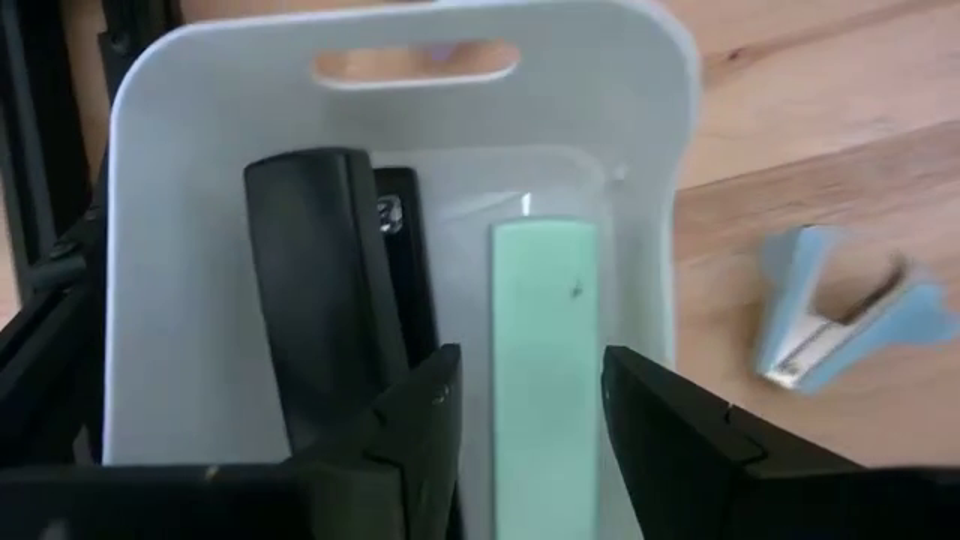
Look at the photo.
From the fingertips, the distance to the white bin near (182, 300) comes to 10cm.
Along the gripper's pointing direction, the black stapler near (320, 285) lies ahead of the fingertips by 3cm.
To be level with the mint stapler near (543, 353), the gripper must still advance 2cm.
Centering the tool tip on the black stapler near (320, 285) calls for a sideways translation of 6cm to the left.
